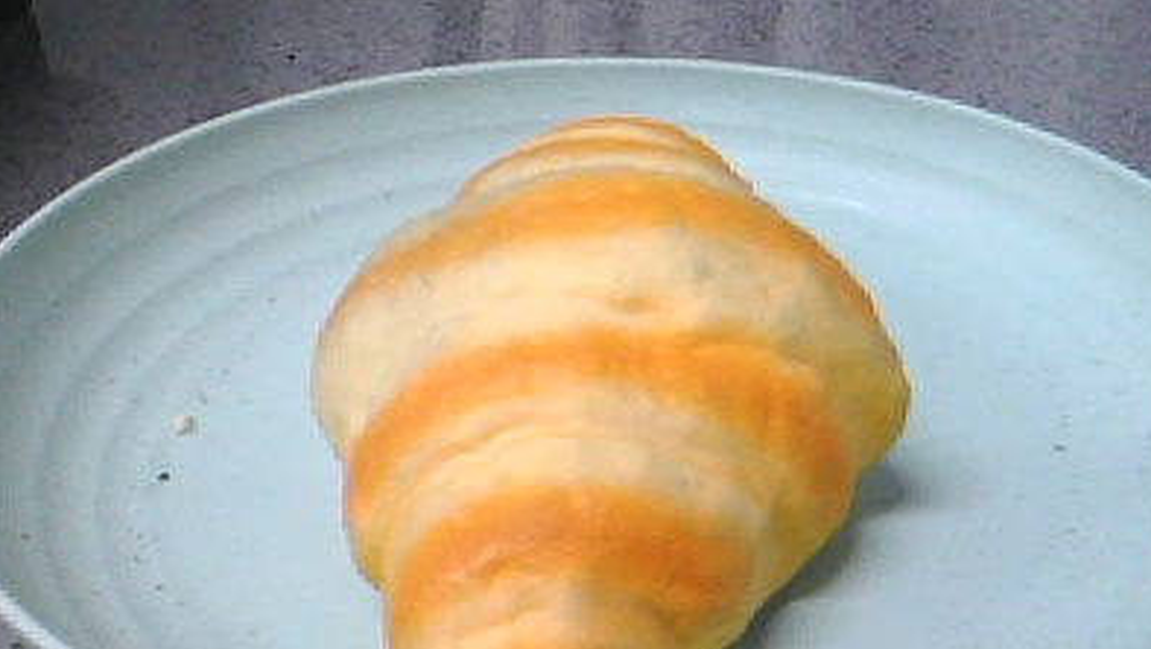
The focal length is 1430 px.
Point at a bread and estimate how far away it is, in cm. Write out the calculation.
Location: (603, 425)
Opposite edges: (386, 622), (779, 213)
Apparent size = √((779 − 386)² + (622 − 213)²) = 567 px
Actual size ≈ 7.6 cm
Distance = focal length × actual size ÷ apparent size = 1430 × 7.6 ÷ 567 = 19.2 cm
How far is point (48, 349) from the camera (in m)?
0.229
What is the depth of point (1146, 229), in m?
0.249
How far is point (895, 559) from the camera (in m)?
0.209
